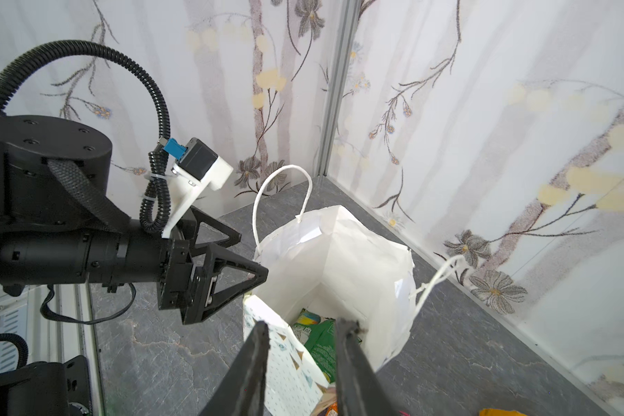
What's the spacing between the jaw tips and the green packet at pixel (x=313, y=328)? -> 39 cm, roughly.
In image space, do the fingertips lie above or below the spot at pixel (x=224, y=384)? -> In the picture, the fingertips are above the spot at pixel (x=224, y=384).
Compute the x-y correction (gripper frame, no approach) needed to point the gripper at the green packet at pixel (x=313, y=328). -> The gripper should go 3 cm right and 31 cm down.
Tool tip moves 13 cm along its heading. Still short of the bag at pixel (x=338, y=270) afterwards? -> Yes
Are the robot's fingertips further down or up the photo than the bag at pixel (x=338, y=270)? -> In the photo, the robot's fingertips appear further down.
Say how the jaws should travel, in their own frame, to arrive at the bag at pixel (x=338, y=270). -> In the gripper frame, the offset from the fingertips to the bag at pixel (x=338, y=270) is 7 cm right, 22 cm down and 27 cm forward.
